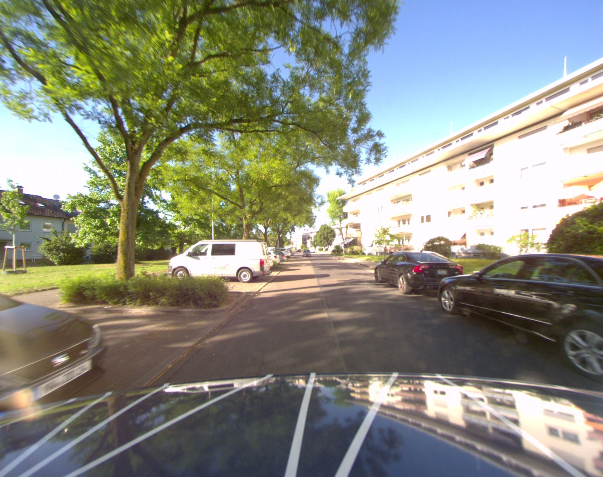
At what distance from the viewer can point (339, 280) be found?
11511mm

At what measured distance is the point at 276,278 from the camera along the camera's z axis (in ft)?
46.9

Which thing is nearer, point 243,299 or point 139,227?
point 243,299

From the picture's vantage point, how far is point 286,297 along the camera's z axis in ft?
27.6

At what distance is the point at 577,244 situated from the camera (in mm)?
7510

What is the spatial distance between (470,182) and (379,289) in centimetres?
2402

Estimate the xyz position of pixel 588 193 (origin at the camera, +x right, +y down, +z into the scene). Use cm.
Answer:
(2128, -332, 1722)

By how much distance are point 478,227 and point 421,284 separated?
24.3 m

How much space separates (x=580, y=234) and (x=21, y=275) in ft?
90.4

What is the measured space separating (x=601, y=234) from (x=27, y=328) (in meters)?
12.7

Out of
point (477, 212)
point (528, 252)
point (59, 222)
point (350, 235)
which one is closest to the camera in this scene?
point (528, 252)

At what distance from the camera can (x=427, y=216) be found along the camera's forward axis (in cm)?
3395

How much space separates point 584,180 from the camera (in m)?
17.4

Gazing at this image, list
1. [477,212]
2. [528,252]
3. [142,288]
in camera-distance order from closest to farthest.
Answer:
[142,288] < [528,252] < [477,212]

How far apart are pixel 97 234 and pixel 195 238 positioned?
1131 cm

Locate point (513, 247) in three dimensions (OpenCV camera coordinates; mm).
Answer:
(19530, 792, 21445)

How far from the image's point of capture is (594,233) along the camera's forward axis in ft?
23.4

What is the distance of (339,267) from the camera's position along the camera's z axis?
62.8ft

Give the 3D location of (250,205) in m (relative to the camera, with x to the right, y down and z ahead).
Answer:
(-3.46, -2.24, 17.16)

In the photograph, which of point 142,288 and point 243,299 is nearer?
point 142,288

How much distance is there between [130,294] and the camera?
6.50m

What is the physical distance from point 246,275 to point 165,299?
5.06m

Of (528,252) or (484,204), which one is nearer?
(528,252)
